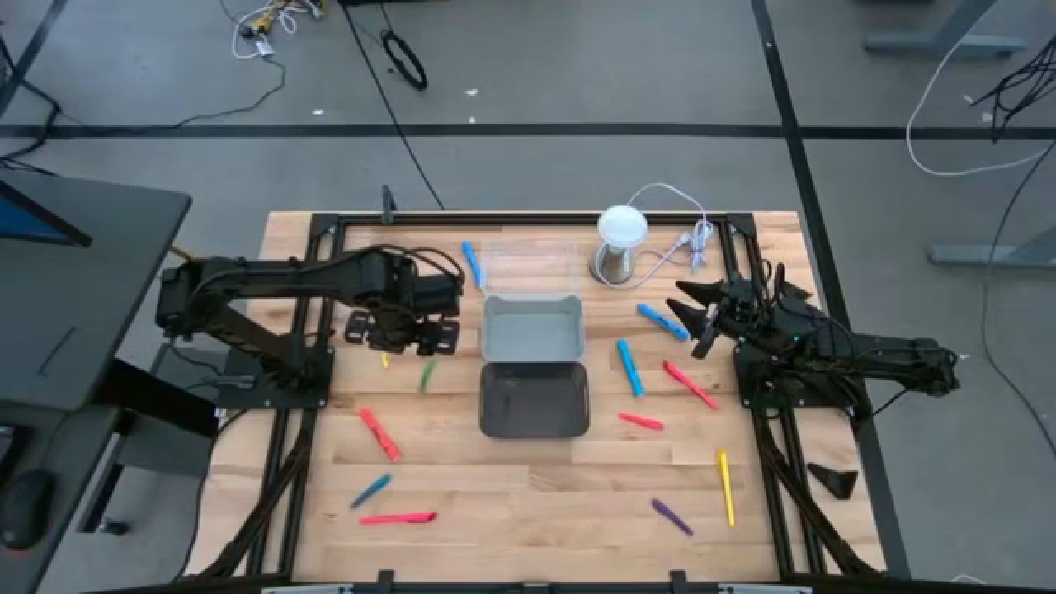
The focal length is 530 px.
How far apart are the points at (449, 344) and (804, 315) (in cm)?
53.5
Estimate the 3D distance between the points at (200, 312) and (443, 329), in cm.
32.8
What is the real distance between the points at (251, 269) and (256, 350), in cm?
23.2
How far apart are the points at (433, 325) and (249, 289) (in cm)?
28.1
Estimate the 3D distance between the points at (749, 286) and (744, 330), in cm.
7.9
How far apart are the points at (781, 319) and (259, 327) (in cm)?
80.1
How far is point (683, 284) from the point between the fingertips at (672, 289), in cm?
2.5
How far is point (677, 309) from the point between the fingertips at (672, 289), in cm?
4.3
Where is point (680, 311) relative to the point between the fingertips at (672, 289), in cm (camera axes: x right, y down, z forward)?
0.6, 3.7, -3.0
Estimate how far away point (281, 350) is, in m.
0.881
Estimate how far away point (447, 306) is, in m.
0.744
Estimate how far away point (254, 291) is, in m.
0.656
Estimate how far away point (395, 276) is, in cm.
69.9
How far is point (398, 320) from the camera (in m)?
0.767
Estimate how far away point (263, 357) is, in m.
0.861
